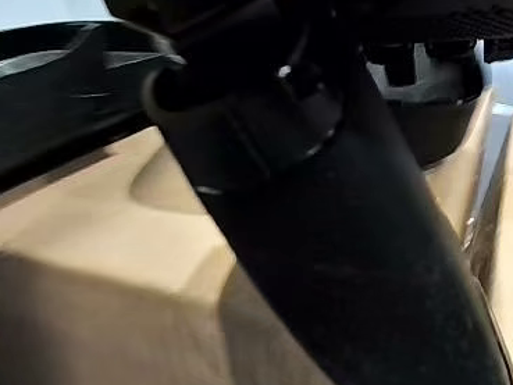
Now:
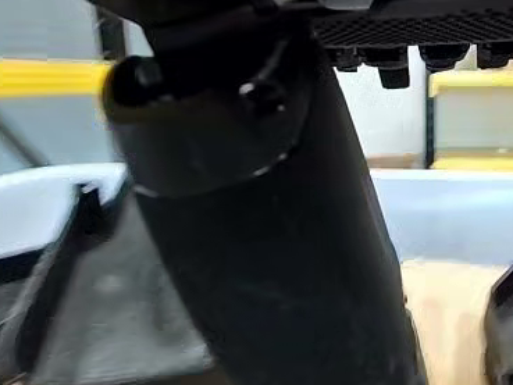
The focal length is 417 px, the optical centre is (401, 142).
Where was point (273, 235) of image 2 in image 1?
on the gripper
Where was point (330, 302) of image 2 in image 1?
on the gripper
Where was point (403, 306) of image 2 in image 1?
on the gripper
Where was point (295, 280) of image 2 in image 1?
on the gripper
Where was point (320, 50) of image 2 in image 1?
on the gripper
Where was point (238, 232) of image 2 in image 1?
on the gripper
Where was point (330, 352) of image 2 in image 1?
on the gripper
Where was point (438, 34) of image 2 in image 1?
on the gripper
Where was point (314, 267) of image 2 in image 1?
on the gripper
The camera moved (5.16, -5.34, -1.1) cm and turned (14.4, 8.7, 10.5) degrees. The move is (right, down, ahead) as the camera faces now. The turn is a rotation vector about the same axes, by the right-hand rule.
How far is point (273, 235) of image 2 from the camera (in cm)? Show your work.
In image 1: it moves with the camera, so can't triangulate
Estimated depth: about 5.8 cm
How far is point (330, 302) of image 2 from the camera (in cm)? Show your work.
In image 1: it moves with the camera, so can't triangulate
Estimated depth: about 6.4 cm
